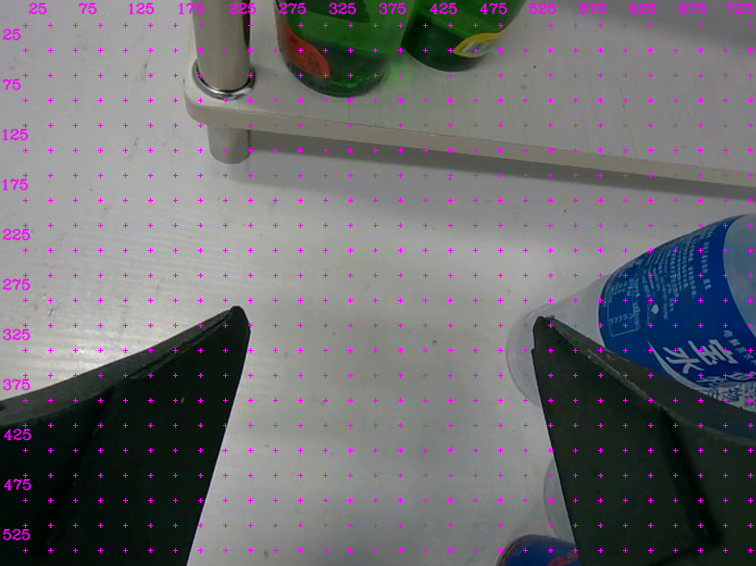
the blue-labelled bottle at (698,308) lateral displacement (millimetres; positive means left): -112
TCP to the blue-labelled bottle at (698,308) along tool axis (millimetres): 24
